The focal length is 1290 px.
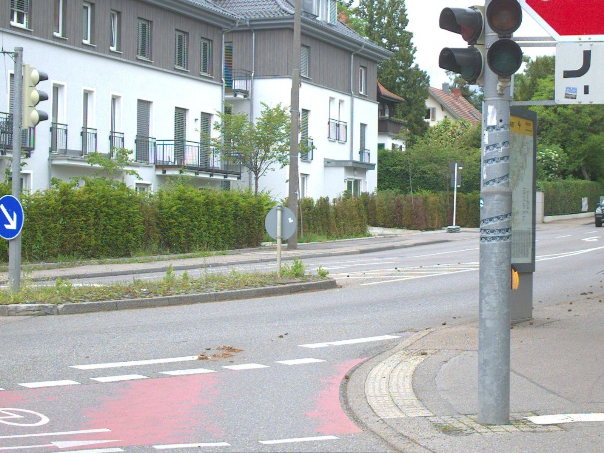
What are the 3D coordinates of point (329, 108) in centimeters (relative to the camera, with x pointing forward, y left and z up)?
(6204, -131, 560)

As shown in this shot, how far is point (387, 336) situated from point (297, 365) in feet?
9.01

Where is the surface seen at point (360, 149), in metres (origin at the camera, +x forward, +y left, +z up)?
(66.01, -3.01, 3.90)

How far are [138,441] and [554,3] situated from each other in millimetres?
4049

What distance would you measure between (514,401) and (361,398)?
4.04 ft

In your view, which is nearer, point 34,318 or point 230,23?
point 34,318

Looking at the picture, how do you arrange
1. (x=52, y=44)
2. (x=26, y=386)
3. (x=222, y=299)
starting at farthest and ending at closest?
(x=52, y=44) → (x=222, y=299) → (x=26, y=386)

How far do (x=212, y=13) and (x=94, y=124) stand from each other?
363 inches

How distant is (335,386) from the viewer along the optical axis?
11.1m

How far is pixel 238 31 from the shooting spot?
177 ft

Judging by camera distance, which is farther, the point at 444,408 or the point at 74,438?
the point at 444,408

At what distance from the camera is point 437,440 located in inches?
338

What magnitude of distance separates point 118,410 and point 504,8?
3.99 m

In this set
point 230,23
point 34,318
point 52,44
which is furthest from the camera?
point 230,23

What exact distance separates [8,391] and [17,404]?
67 centimetres

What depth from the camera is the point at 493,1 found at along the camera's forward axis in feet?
28.8

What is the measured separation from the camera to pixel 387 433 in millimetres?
8777

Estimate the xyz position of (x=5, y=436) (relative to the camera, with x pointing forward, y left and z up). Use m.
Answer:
(8.51, 1.95, -1.37)

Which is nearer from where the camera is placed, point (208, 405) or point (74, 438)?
point (74, 438)

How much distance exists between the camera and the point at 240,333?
49.2 ft

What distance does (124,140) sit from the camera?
153 feet

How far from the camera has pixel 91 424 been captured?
8.94m

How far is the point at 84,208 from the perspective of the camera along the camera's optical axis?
32912 millimetres
